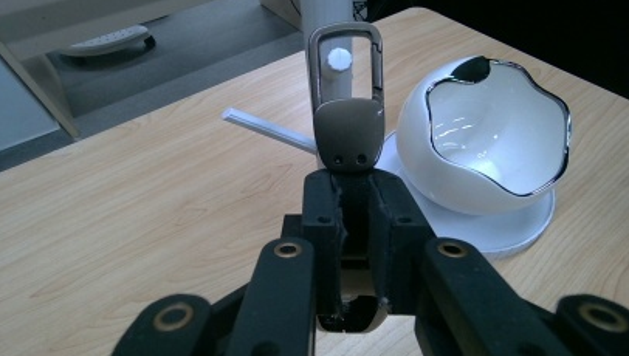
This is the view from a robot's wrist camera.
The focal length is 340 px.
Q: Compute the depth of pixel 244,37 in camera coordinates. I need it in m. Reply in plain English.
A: Pixel 244,37 sits 1.735 m from the camera.
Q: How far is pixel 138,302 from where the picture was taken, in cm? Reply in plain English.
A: The camera is separated from pixel 138,302 by 27.2 cm.
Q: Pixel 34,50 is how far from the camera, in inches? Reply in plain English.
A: The range from the camera to pixel 34,50 is 43.5 in.
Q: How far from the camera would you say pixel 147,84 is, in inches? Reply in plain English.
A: In camera coordinates, pixel 147,84 has a depth of 59.4 in.
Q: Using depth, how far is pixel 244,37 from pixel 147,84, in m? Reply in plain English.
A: Taking depth into account, pixel 244,37 and pixel 147,84 are 0.542 m apart.
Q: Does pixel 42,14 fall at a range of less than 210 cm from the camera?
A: yep
